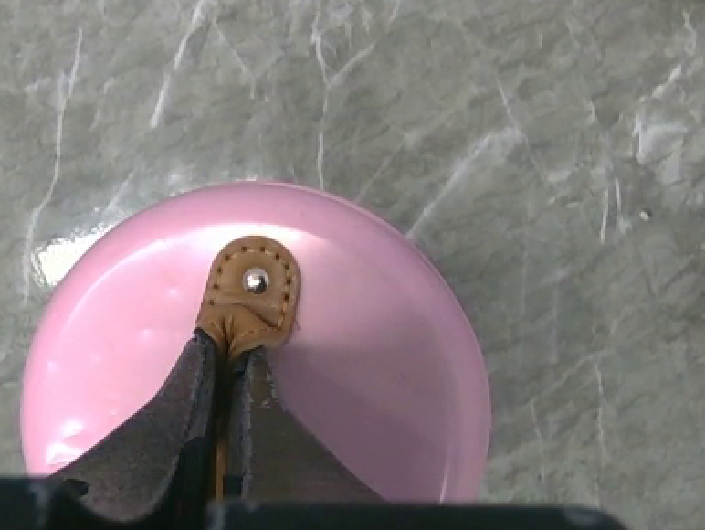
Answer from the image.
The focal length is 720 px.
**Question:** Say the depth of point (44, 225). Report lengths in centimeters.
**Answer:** around 32.3 centimeters

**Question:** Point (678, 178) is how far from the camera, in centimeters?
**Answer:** around 34.6 centimeters

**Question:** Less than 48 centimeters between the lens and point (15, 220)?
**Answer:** yes

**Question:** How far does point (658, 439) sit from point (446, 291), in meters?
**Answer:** around 0.238 meters

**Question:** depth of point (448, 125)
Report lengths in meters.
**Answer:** around 0.337 meters

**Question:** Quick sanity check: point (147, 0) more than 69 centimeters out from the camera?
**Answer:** no

